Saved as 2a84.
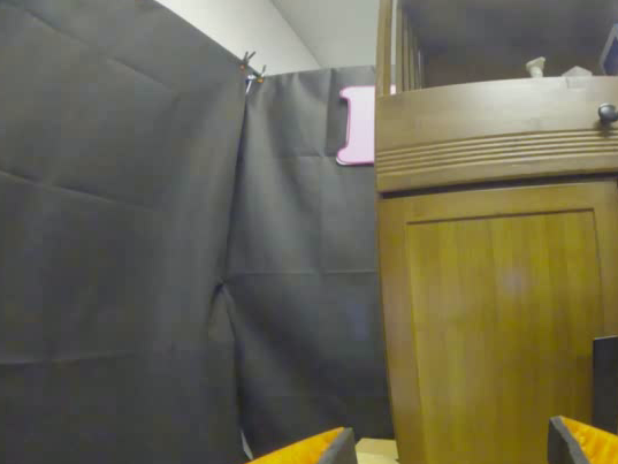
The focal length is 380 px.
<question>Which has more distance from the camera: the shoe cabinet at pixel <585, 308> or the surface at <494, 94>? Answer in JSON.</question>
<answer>{"result": "surface at <494, 94>"}</answer>
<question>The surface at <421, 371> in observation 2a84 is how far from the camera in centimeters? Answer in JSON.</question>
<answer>{"result_cm": 28.6}</answer>
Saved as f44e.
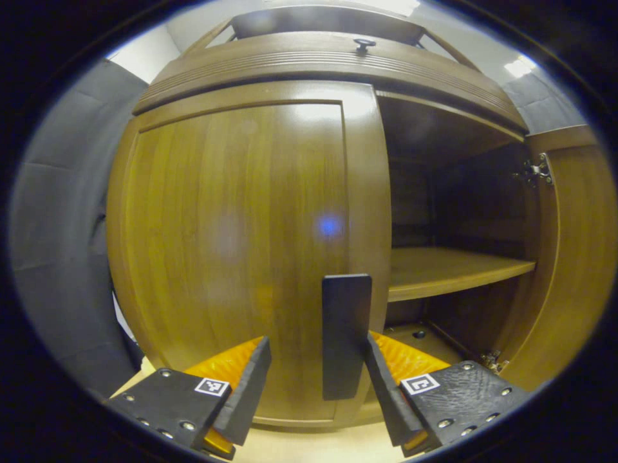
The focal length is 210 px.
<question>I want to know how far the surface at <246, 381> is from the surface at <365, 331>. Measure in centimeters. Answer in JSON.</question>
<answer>{"result_cm": 8.2}</answer>
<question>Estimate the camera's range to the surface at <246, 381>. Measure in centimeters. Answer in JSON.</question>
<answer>{"result_cm": 7.0}</answer>
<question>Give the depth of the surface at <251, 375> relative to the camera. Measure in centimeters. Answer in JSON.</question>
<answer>{"result_cm": 7.9}</answer>
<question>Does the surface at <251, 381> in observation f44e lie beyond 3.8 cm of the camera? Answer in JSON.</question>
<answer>{"result": true}</answer>
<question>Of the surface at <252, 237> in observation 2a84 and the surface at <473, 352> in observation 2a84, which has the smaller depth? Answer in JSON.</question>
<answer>{"result": "surface at <473, 352> in observation 2a84"}</answer>
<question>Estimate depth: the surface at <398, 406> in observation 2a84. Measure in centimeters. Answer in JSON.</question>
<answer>{"result_cm": 29.1}</answer>
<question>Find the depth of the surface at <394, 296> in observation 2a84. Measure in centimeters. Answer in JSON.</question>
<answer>{"result_cm": 30.1}</answer>
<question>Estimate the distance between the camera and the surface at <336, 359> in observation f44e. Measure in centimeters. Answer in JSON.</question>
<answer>{"result_cm": 11.5}</answer>
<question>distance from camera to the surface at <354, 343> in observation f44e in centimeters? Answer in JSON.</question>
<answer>{"result_cm": 11.5}</answer>
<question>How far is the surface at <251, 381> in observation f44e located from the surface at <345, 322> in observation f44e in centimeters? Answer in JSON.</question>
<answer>{"result_cm": 6.9}</answer>
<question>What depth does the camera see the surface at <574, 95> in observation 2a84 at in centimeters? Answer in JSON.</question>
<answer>{"result_cm": 25.0}</answer>
